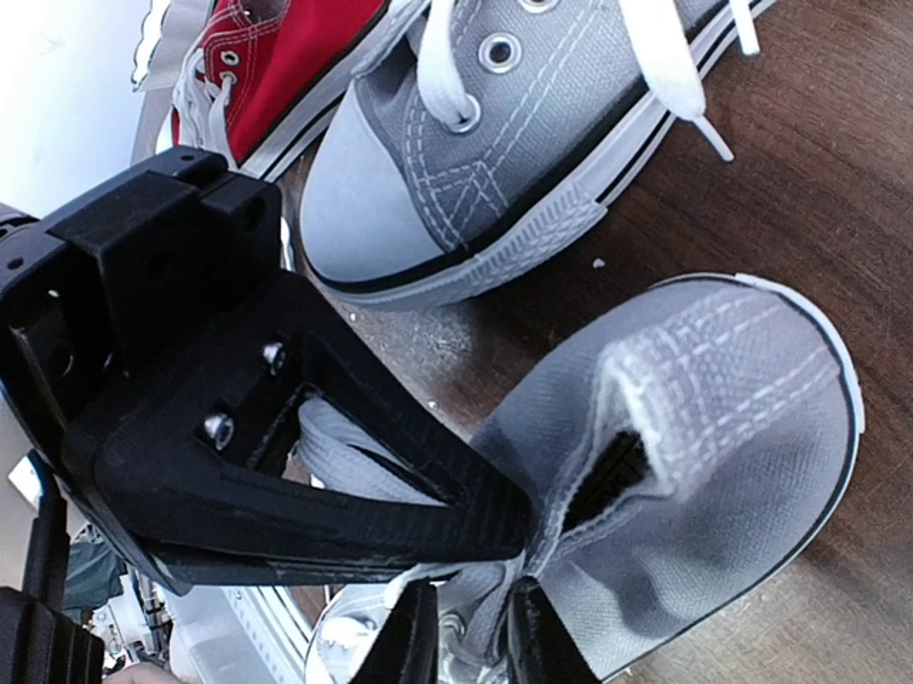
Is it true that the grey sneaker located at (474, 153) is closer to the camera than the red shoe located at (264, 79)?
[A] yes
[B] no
[A] yes
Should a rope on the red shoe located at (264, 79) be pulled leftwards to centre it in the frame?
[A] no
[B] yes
[A] no
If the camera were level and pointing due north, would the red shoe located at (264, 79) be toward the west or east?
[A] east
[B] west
[B] west
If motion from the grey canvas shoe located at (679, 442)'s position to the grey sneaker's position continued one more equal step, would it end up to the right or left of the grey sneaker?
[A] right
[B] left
[B] left
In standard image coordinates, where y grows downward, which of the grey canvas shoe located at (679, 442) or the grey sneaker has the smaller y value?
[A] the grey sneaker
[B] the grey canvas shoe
[A] the grey sneaker
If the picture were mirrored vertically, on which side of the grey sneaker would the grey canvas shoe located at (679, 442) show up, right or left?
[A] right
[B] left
[A] right
